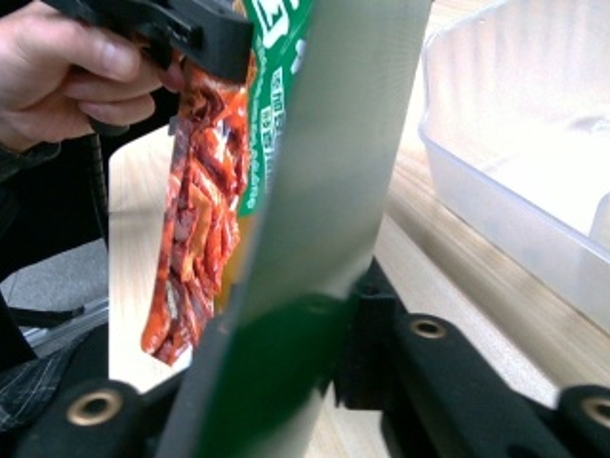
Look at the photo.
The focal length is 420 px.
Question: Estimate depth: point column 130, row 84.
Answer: Approximately 19.8 cm.

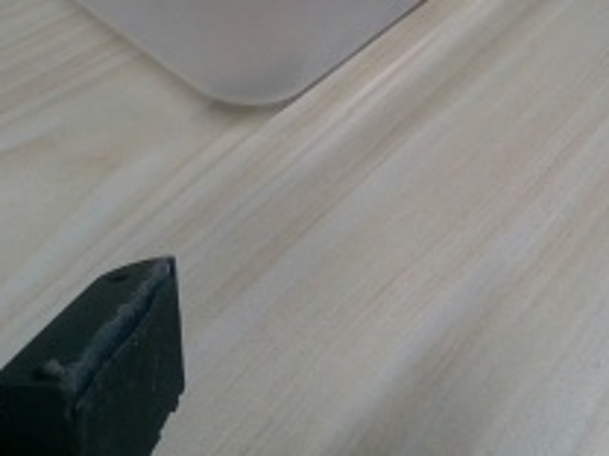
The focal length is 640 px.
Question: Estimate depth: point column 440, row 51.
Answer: Approximately 21.1 cm.

